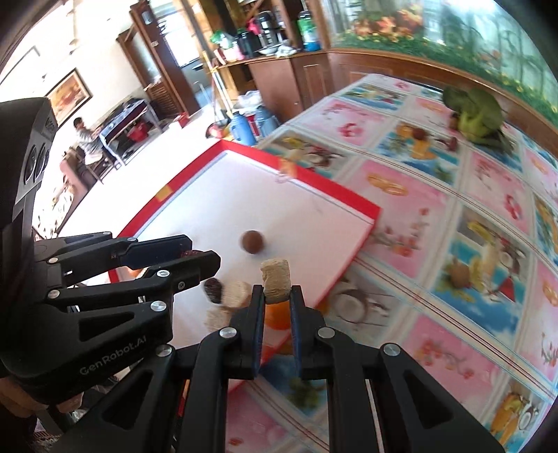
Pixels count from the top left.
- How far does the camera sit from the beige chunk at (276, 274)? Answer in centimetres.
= 11.4
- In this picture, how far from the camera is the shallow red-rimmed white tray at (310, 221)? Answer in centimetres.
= 22.2
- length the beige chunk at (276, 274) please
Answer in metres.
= 0.024
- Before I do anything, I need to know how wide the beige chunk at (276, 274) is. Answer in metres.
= 0.014
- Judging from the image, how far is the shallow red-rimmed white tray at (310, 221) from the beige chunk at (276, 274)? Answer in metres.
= 0.119
